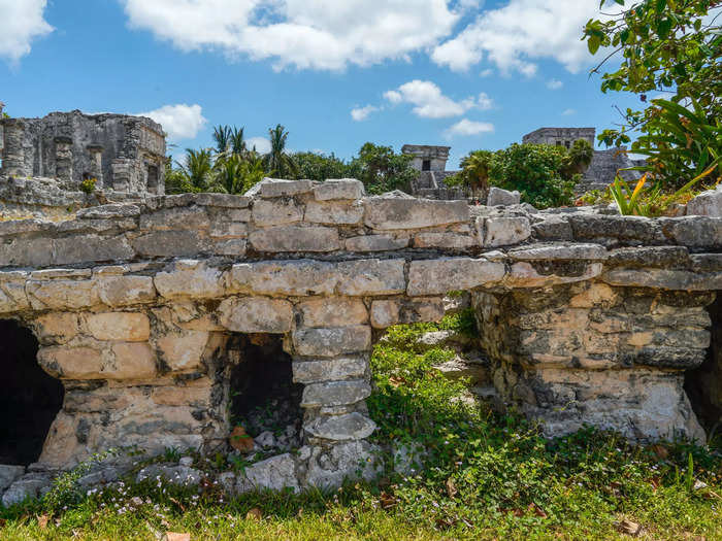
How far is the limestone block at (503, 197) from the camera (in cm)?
408.2
